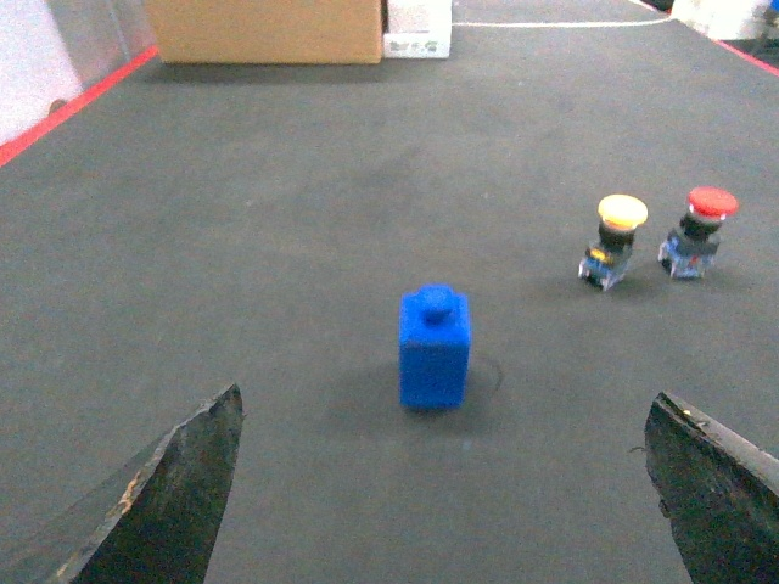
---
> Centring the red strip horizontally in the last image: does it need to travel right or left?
Right.
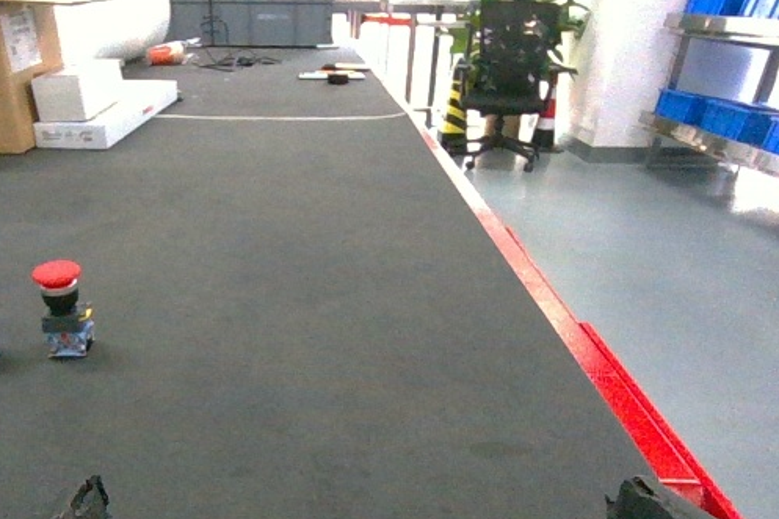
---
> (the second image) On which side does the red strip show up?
Right.
